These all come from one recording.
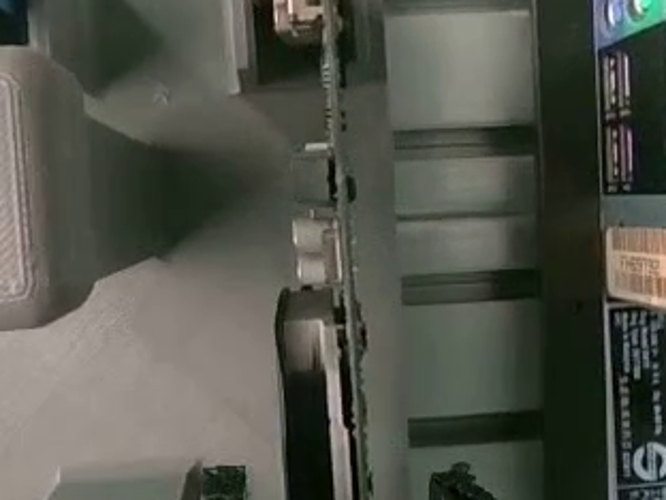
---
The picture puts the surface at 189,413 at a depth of 0.22 meters.
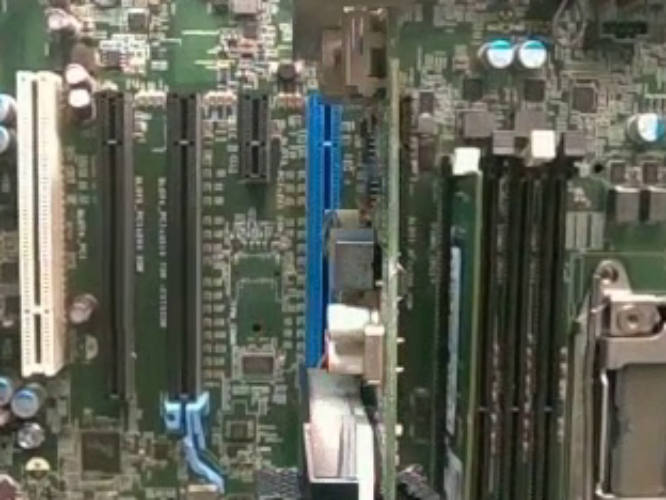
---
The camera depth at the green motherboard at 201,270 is 0.25 meters.
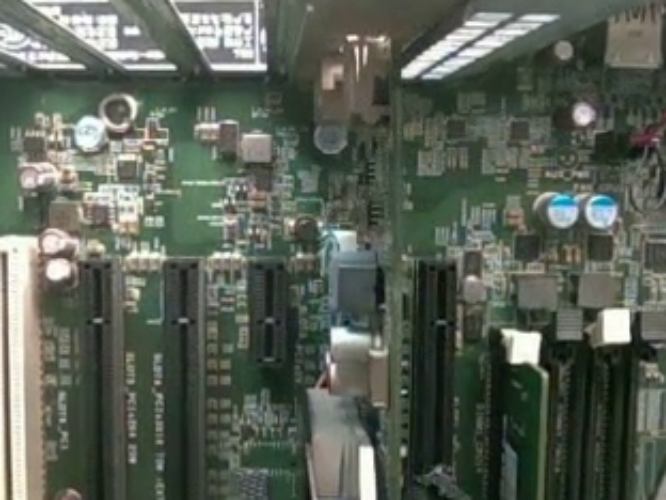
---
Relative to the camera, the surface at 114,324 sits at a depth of 0.20 meters.
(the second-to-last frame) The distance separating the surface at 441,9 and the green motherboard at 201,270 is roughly 0.10 meters.
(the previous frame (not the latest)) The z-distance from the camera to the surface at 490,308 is 0.25 meters.
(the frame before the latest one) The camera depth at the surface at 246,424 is 0.26 meters.
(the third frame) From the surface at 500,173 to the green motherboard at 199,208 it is 0.08 meters.
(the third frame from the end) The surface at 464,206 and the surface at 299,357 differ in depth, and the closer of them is the surface at 299,357.
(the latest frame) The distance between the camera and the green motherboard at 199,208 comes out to 0.21 meters.
